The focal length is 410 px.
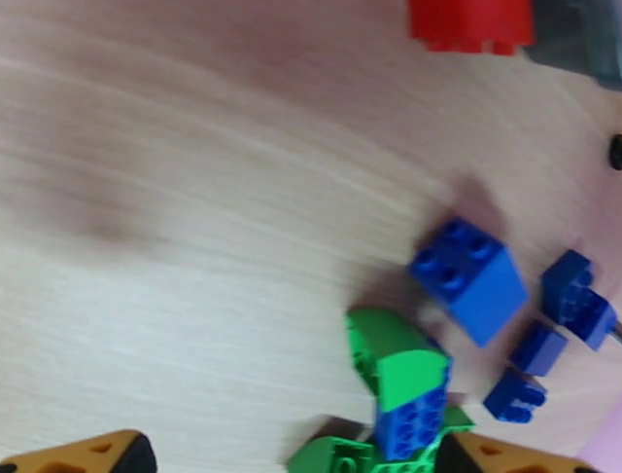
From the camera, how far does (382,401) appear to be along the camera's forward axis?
5.84 inches

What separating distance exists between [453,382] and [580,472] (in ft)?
0.541

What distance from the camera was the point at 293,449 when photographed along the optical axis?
0.189m

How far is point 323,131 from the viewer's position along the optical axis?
13.2 centimetres

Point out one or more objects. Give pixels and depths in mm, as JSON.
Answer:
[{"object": "square blue brick", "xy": [467, 277], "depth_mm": 142}, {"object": "dark compartment tray", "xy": [579, 19], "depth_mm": 101}]

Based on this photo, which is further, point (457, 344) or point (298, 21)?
point (457, 344)

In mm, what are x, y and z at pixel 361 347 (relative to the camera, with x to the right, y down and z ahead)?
(20, 44, 159)

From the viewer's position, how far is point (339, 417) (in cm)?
19.1

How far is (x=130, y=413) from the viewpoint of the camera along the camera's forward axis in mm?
146

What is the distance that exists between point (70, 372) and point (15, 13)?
0.130m

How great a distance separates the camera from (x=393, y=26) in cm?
12.6

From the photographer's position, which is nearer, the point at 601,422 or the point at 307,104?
the point at 307,104

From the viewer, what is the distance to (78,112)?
0.332 feet

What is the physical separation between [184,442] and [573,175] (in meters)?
0.244

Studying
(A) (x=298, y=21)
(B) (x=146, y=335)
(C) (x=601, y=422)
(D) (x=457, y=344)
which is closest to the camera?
(A) (x=298, y=21)

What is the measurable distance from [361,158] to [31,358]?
0.144 meters

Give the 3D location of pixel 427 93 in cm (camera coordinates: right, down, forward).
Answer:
(4.3, -5.3, 14.0)

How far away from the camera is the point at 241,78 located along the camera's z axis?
0.380 ft
